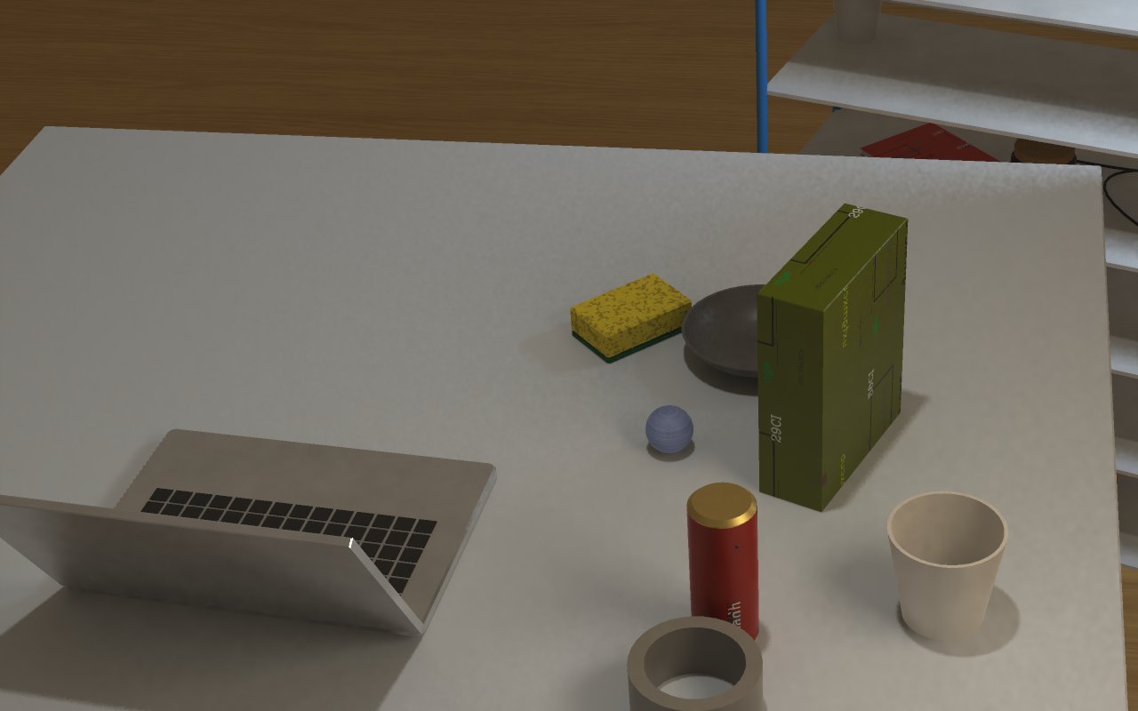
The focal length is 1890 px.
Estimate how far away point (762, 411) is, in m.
1.582
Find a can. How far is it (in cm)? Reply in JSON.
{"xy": [724, 555], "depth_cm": 141.2}
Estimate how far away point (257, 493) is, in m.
1.662
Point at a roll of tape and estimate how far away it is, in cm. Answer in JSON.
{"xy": [695, 655], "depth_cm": 144.7}
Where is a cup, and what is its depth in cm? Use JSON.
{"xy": [946, 541], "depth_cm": 149.9}
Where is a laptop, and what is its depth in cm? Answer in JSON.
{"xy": [265, 564], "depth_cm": 141.1}
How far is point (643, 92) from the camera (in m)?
4.144
